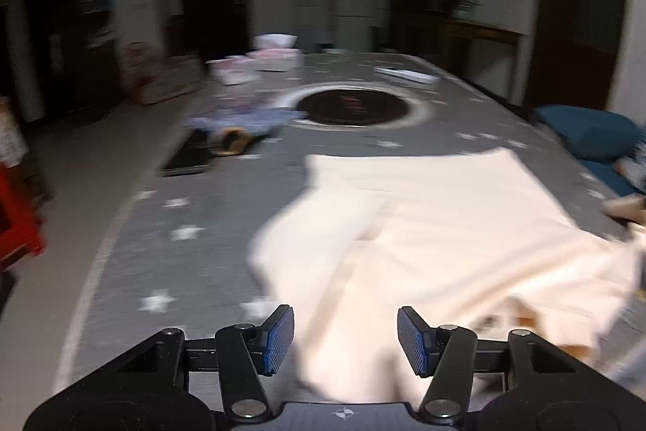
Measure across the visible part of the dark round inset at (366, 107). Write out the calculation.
Physical span: about 22.7 cm
Edges: (295, 107), (412, 107)
Span in the image = 412 - 295 = 117 px
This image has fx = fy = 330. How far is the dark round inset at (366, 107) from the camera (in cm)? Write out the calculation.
Depth = focal length * physical span / span in the image = 330 * 22.7 / 117 = 64.0 cm
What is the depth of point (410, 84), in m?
0.754
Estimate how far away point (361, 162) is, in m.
0.414
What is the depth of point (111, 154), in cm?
201.9
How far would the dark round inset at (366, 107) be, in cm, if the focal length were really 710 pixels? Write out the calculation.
Depth = focal length * physical span / span in the image = 710 * 22.7 / 117 = 137.8 cm
